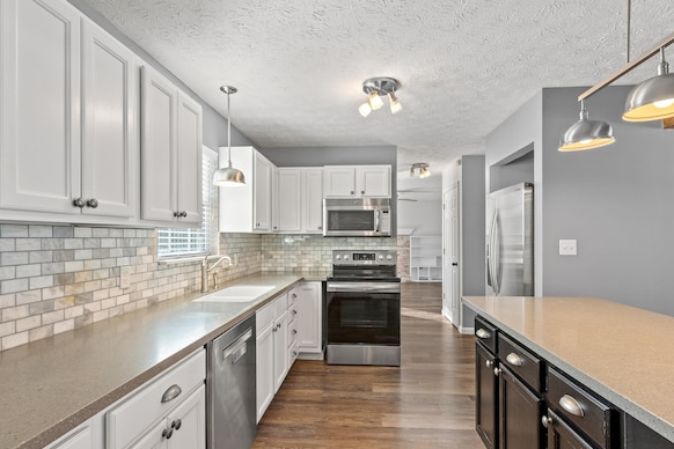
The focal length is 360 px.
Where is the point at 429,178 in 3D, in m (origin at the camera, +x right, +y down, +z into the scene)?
(1.88, -0.93, 7.14)

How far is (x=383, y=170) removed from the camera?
13.4 ft

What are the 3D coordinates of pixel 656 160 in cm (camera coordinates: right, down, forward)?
(241, -48, 259)

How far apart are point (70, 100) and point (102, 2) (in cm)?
85

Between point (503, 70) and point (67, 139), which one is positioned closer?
point (67, 139)

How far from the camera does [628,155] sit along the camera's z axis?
2.61 metres

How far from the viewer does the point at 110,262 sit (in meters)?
1.93

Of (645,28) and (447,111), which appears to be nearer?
(645,28)

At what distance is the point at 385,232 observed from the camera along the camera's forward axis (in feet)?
13.3

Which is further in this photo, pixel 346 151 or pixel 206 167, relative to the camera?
pixel 346 151

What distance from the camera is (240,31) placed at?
1969 mm

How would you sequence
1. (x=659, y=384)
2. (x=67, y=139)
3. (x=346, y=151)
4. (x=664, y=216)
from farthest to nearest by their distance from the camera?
(x=346, y=151)
(x=664, y=216)
(x=67, y=139)
(x=659, y=384)

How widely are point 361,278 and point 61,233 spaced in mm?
2693

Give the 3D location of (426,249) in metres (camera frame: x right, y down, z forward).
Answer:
(2.53, 0.70, 9.86)

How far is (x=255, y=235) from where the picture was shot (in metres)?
4.35

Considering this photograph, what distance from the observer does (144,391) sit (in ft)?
3.91

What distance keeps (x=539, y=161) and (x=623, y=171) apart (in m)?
0.60

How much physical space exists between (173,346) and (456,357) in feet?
11.0

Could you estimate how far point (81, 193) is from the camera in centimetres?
129

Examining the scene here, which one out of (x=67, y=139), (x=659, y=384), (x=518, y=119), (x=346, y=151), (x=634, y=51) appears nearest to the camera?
(x=659, y=384)

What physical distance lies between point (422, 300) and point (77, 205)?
22.3ft

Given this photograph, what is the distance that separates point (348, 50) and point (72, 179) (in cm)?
160

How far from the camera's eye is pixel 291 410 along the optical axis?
2782 millimetres
